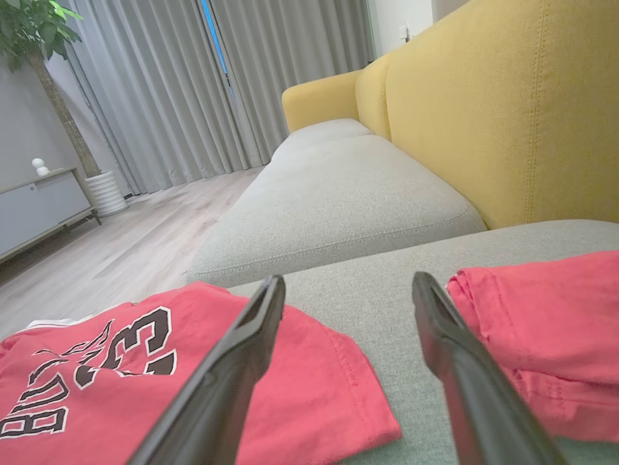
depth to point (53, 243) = 263.3 cm.
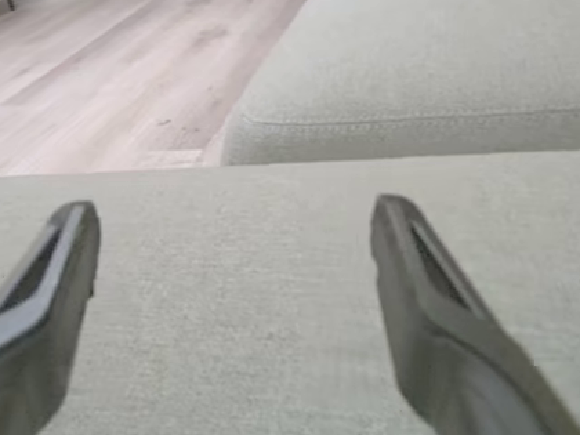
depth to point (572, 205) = 34.0 cm.
